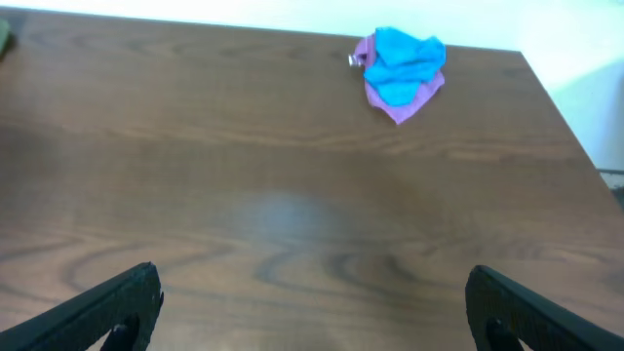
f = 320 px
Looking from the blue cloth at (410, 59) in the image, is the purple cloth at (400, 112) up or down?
down

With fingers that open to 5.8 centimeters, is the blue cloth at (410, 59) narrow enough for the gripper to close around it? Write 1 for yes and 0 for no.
0

